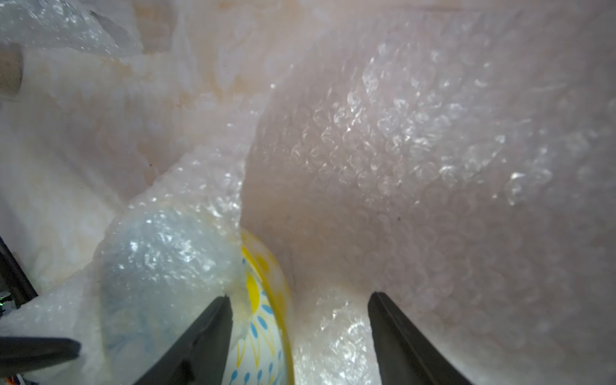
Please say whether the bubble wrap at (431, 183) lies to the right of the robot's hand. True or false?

true

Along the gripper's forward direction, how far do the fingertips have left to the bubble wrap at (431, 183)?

3.4 centimetres

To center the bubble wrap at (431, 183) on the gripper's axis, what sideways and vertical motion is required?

right: 6.4 centimetres, then up: 4.1 centimetres

